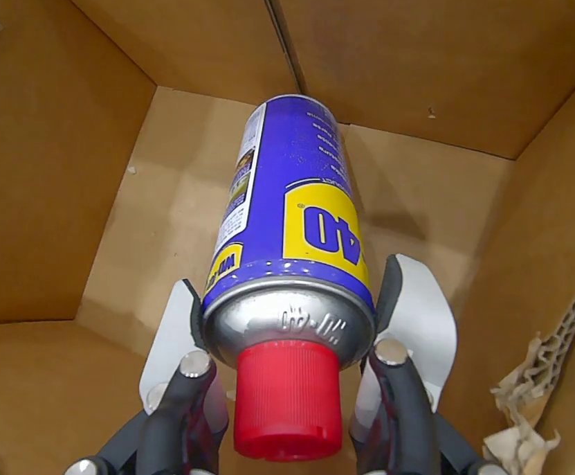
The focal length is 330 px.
Question: Any idea how far the point at column 19, row 469 is from the point at column 72, row 26, in centimetres?
Answer: About 24.5 centimeters.

Question: Which one is closer up, the point at column 72, row 26 or the point at column 19, row 469?
Answer: The point at column 19, row 469.

Question: depth of the point at column 538, row 323
In centimetres, please.
Answer: About 11.1 centimeters.

Question: Is the separation between the point at column 391, row 473 and the camera under 4 centimeters? (Y/N)
Answer: N.

Question: I wonder if the point at column 247, row 332 is further away from the camera than the point at column 285, row 133. (Y/N)
Answer: N.

